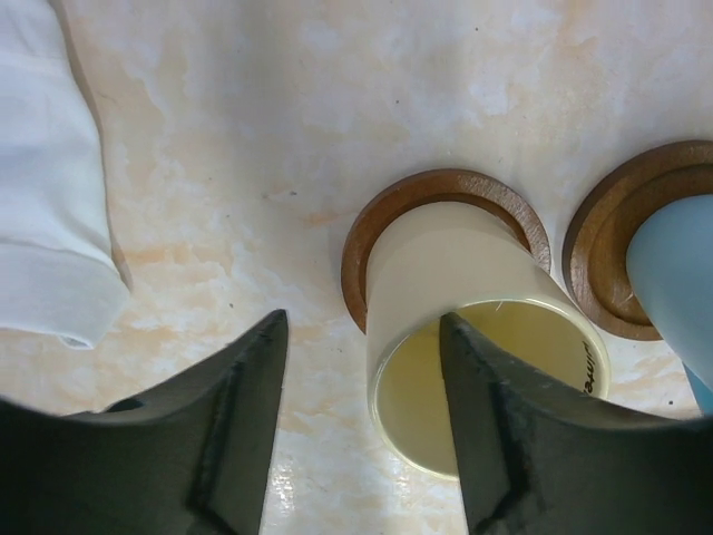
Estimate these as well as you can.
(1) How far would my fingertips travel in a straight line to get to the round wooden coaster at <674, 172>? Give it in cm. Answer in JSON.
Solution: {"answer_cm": 17.2}
